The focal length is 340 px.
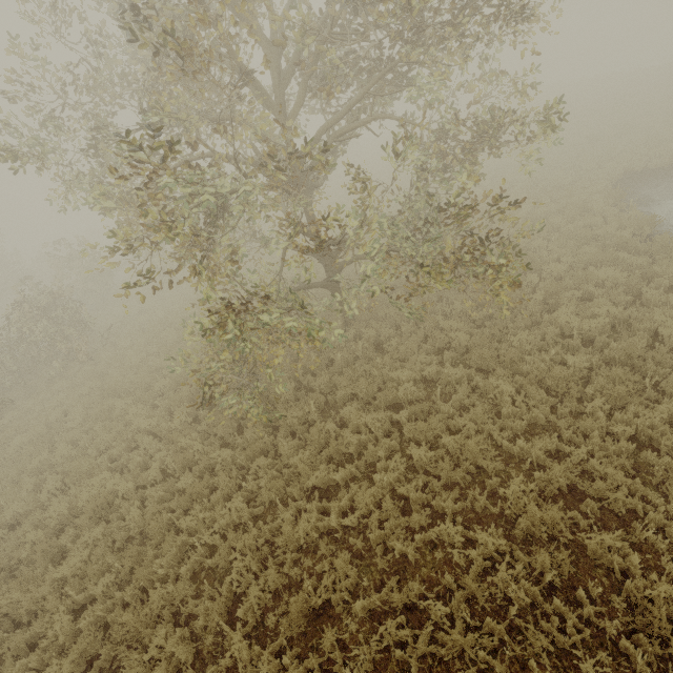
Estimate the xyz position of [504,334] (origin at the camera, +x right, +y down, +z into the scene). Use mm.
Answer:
(4681, -44, 9391)

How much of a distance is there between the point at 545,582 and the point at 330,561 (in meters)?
3.36

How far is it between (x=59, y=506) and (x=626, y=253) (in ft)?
55.1

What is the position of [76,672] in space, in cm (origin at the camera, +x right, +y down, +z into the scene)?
(-441, 570, 571)

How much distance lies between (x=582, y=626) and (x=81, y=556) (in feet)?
30.5

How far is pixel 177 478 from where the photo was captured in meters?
8.67

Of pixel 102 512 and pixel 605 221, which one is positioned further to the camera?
pixel 605 221

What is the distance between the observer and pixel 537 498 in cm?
574

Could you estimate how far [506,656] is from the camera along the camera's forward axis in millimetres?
4293

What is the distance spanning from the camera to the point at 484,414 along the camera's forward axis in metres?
7.20

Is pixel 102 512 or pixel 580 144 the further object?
pixel 580 144

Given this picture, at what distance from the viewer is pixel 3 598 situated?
671cm

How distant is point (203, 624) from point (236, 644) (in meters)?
1.21

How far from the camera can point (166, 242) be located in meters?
5.55

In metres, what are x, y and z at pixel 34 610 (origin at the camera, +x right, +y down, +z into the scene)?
(-6.20, 5.62, 6.91)

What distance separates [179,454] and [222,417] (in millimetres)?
1314

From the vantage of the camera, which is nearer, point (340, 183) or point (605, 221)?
point (605, 221)

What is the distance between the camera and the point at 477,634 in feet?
14.1

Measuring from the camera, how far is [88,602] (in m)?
6.75

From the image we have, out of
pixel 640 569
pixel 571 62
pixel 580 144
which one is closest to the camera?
pixel 640 569

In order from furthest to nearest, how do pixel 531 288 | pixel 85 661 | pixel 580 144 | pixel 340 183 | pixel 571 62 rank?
pixel 571 62, pixel 340 183, pixel 580 144, pixel 531 288, pixel 85 661

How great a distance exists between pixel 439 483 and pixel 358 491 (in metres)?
1.65

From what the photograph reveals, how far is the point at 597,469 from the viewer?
18.5 feet
